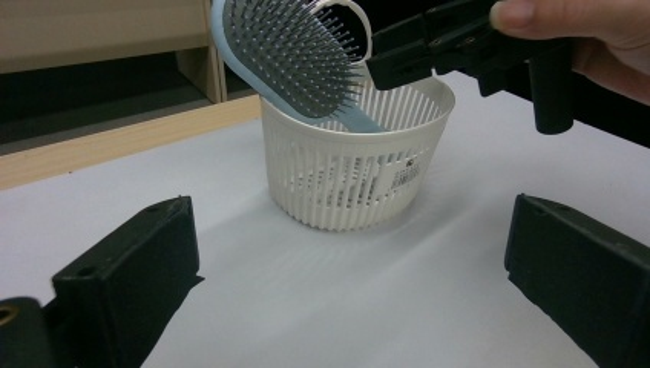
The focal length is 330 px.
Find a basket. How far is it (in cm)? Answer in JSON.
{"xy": [344, 175], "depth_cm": 23.9}
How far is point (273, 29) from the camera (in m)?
0.22
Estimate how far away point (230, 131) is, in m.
0.39
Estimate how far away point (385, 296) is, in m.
0.24
